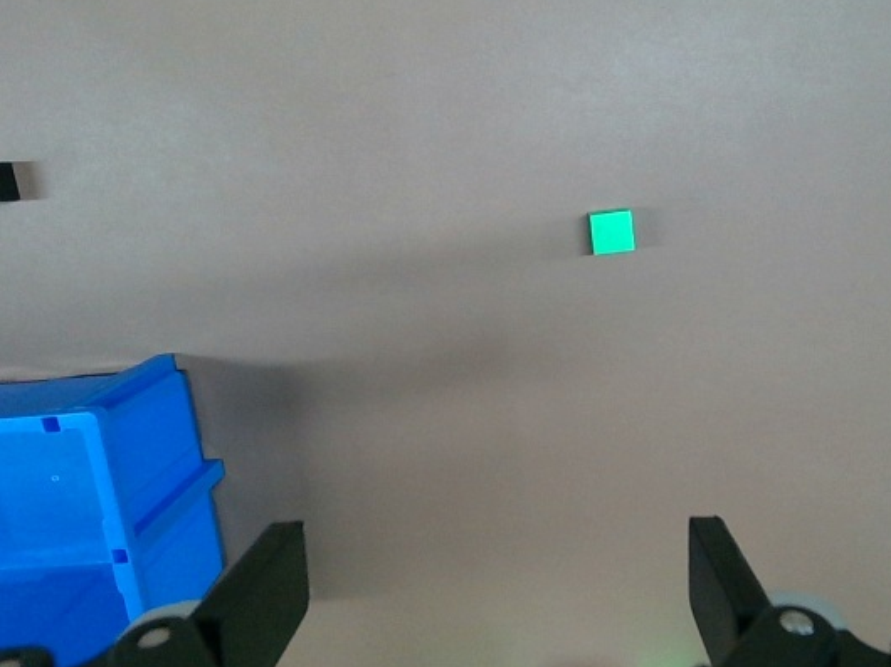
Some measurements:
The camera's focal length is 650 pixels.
In the direction the fingers point, how far is the green cube at (611, 227) ahead of the jaws?
Options: 42 cm | 13 cm | 23 cm
Answer: 42 cm
Does the green cube at (611, 227) appear on the left or right relative to the tool tip?
Options: right | left
Answer: right
The green cube at (611, 227): how far above or below the gripper axis, as the wrist camera sees it?
Options: down: 7 cm | up: 7 cm
Answer: up: 7 cm
